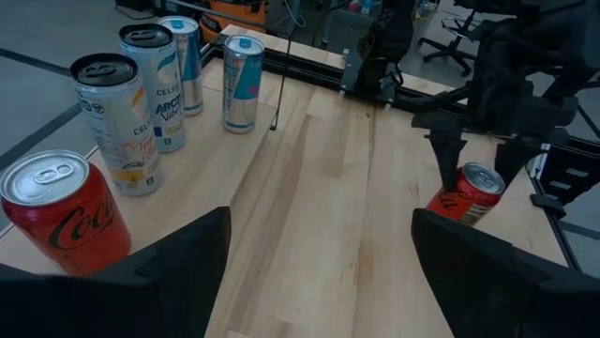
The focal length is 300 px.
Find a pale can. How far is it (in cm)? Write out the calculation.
Position in the image: (245, 47)
Edges: (241, 133), (244, 36)
Size in pixels = √((244 − 241)² + (133 − 36)²) = 97 px
Actual size ≈ 13.8 cm
Distance = focal length × actual size ÷ size in pixels = 300 × 13.8 ÷ 97 = 42.7 cm
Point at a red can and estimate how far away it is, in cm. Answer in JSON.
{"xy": [59, 205], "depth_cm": 21.5}
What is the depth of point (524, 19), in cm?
33.4
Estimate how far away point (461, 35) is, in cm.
293.8
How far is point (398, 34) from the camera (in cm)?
56.9
